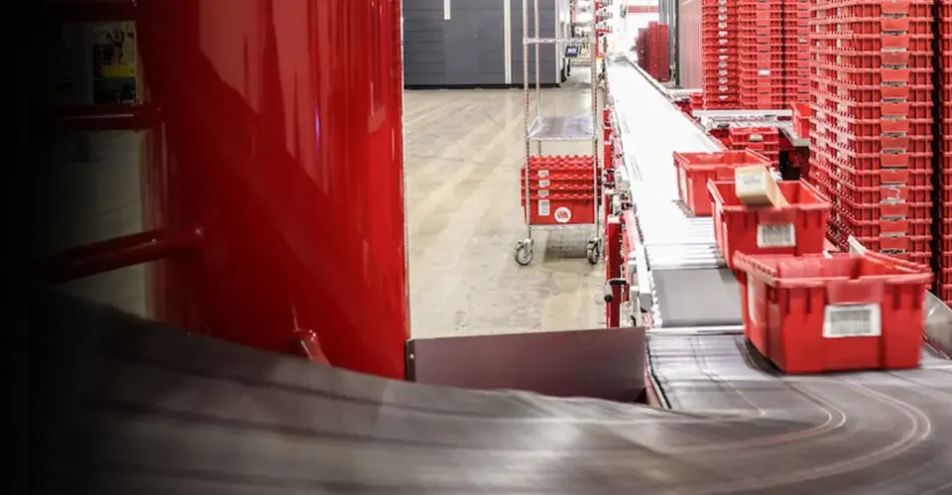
How much is the distance from the red storage bin at 833,310 to the spot at pixel 219,181? Use meters.
2.27 metres
The red storage bin at 833,310 is how far from the camera? Use meters.
4.83 metres
Where along the depth axis is the spot at pixel 219,181, counting from the camera? Use meters.
3.39 metres
Measure the spot at pixel 88,407 to the spot at pixel 169,264, straight line. Use meters.
0.40 metres
In this picture, how far from the camera is the spot at pixel 356,62? Use meters.
3.44 metres
Let me know the depth of the spot at pixel 169,264. Use meters.
3.39 metres
Depth of the spot at pixel 88,407 from the viewer? Use meters.
3.14 metres
